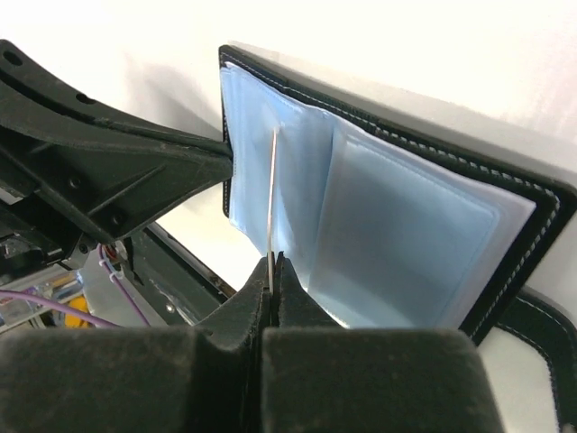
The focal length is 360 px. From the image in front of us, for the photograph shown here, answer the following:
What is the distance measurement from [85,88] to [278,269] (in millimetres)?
319

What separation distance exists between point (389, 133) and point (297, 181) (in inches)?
1.97

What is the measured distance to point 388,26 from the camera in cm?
11.6

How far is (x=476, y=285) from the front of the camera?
116 millimetres

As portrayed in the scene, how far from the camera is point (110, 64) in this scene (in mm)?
276

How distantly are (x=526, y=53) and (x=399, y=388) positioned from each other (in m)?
0.10

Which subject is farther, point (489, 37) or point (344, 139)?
point (344, 139)

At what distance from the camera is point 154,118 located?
25.8 centimetres

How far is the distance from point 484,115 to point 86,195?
18.5cm

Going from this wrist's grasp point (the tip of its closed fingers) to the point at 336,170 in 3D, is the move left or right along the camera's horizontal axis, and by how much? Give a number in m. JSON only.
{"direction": "right", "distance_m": 0.024}

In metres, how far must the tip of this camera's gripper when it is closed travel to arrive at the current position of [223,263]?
0.13

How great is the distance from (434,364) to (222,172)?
17.7 centimetres

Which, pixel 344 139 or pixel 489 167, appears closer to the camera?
pixel 489 167

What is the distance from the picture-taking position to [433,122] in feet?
0.39

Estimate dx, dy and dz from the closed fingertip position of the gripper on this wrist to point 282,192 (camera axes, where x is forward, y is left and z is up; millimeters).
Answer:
(19, -2, 32)

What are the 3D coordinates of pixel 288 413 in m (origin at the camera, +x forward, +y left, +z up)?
(0.030, 0.000, -0.016)

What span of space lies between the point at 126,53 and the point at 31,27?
0.758 ft

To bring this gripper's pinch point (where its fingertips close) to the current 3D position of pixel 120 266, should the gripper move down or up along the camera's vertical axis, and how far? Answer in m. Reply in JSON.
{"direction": "down", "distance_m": 0.046}

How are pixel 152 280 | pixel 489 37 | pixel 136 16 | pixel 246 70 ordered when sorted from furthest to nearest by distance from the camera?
pixel 152 280 → pixel 136 16 → pixel 246 70 → pixel 489 37

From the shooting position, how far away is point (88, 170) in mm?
181

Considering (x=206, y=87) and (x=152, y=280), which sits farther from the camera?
(x=152, y=280)

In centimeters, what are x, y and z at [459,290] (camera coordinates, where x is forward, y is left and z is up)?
(12.1, -5.8, -2.4)

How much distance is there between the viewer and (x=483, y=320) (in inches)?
4.74

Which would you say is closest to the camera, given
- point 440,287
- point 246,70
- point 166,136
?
point 440,287

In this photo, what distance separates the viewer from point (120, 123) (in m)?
0.18

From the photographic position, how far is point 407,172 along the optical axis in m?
0.12

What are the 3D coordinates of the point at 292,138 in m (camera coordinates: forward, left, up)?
(0.150, -0.001, 0.034)
